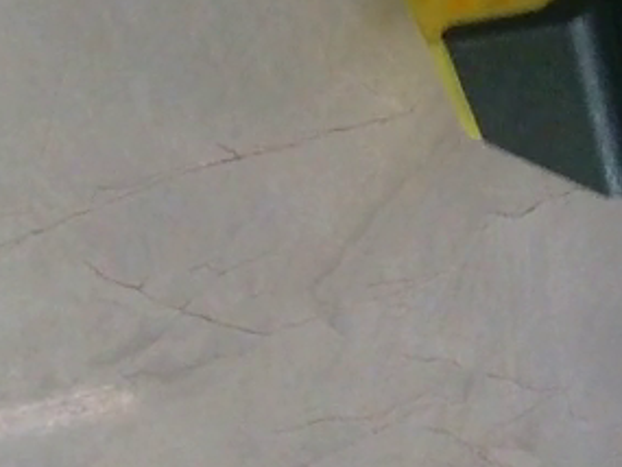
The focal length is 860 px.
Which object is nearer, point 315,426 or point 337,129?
point 337,129

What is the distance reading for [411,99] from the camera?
243 mm

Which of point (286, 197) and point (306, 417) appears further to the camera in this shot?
point (306, 417)

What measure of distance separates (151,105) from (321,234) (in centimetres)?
6.6

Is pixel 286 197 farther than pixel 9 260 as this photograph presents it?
Yes

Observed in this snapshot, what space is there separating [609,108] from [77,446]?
139 millimetres

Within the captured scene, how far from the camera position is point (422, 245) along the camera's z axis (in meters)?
0.263

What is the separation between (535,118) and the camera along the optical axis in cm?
19.3

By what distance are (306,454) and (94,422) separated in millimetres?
76

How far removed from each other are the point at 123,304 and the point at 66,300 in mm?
15

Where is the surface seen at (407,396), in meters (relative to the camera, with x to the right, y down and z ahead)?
(0.030, 0.052, 0.278)

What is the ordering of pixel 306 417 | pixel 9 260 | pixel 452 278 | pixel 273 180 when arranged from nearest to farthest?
pixel 9 260
pixel 273 180
pixel 306 417
pixel 452 278

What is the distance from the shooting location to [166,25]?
0.185m

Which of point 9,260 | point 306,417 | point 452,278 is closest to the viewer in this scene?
point 9,260

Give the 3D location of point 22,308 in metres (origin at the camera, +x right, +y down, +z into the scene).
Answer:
(-0.062, 0.016, 0.179)

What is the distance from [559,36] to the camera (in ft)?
0.552

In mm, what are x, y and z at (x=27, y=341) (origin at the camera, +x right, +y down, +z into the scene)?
(-62, 24, 182)

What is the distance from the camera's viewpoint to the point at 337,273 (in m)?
0.242

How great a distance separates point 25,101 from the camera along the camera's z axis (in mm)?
168

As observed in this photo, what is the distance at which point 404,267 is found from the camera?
260 millimetres

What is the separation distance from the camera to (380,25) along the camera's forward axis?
0.746 feet

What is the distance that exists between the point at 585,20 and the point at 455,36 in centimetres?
3.2

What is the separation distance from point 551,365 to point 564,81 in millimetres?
178
